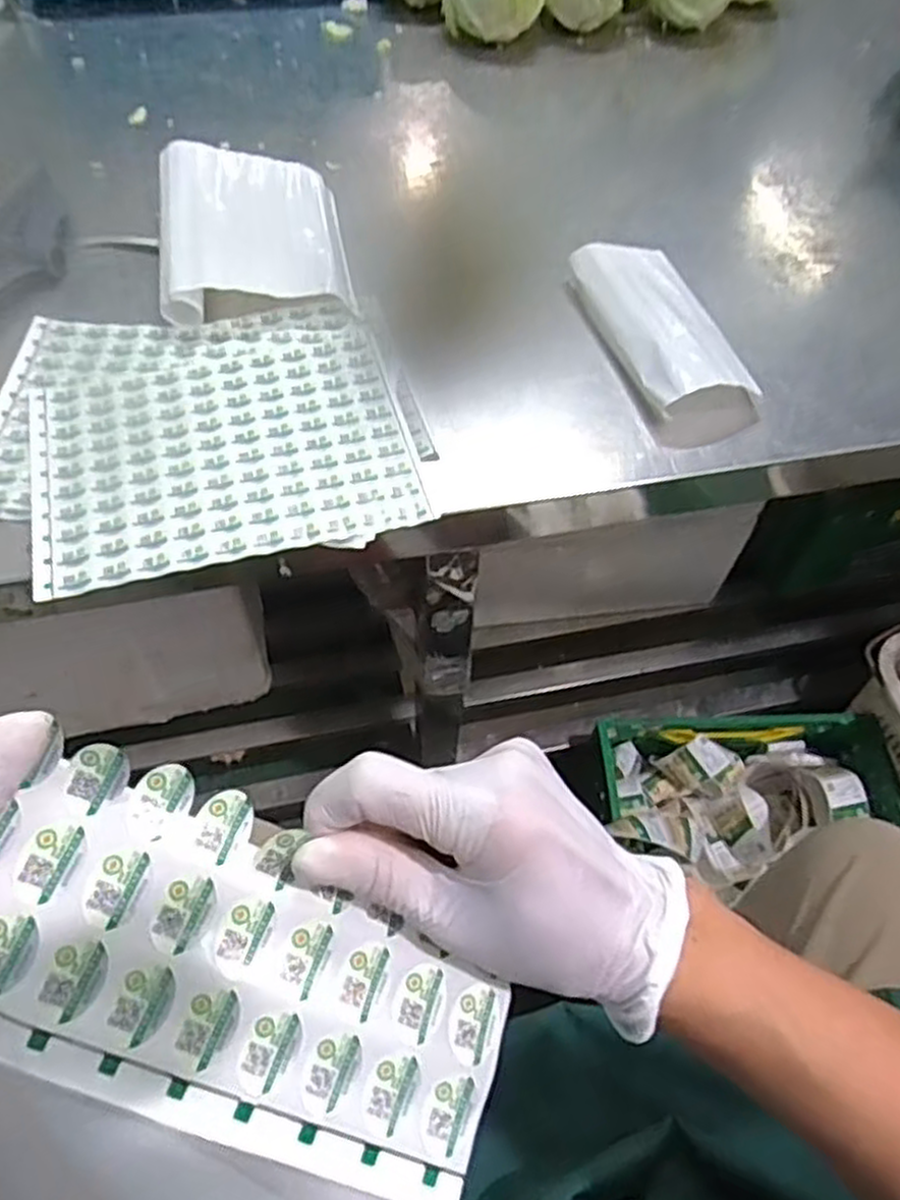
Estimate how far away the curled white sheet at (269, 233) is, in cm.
72.0
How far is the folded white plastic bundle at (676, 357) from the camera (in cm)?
67.3
